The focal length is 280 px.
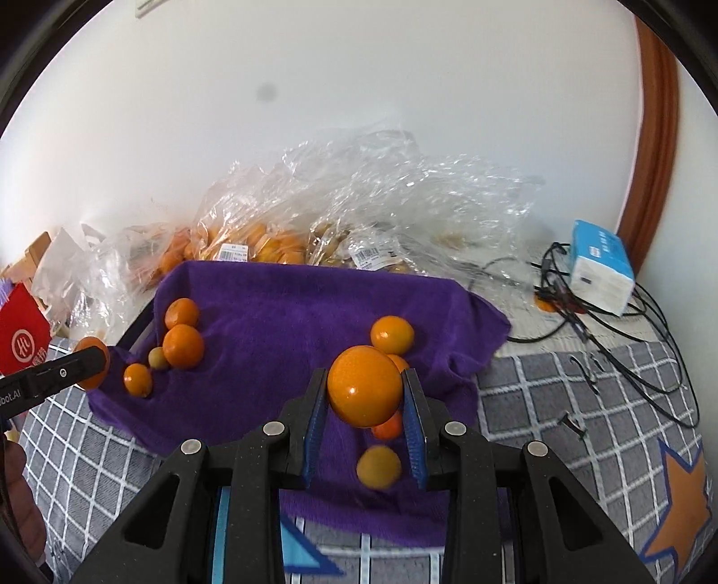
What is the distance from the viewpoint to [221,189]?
1.012ft

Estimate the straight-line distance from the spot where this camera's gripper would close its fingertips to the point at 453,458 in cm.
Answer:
6.6

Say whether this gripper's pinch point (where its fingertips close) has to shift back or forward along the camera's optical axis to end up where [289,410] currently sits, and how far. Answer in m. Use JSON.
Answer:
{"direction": "back", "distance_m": 0.041}

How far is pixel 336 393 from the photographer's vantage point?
0.102 metres

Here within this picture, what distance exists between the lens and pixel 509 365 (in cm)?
21.0

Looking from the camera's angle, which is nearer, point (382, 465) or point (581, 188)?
point (382, 465)

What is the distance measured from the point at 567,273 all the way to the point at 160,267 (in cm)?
56.7

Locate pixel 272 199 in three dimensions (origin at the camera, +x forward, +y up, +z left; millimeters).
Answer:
(325, 137, 119)

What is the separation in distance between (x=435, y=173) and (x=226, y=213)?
0.270 m

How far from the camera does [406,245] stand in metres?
0.286

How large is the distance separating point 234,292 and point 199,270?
0.199ft

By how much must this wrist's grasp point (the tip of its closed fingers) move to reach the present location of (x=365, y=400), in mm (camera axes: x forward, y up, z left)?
(-31, 2, 1)

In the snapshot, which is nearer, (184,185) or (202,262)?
(202,262)

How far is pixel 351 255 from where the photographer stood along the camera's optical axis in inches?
11.22

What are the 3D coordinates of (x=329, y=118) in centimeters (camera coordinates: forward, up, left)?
(30.1, 24.5, 4.6)

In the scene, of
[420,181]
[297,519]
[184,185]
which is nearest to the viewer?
[297,519]

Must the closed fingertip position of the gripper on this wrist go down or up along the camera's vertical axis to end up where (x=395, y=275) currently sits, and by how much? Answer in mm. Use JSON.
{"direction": "up", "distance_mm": 65}

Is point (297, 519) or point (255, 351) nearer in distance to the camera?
point (297, 519)

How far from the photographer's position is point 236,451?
0.228ft

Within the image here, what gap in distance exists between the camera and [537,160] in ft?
0.986

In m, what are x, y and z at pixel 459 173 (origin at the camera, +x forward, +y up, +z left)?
(0.263, 0.143, -0.103)

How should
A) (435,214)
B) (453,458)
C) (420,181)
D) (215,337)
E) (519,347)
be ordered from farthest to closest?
(435,214)
(420,181)
(215,337)
(519,347)
(453,458)

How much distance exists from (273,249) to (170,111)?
318 mm

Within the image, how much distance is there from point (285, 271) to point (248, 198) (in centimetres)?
13.6

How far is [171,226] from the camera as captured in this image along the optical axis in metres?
0.347

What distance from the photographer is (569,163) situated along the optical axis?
290mm

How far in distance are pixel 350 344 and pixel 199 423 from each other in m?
0.147
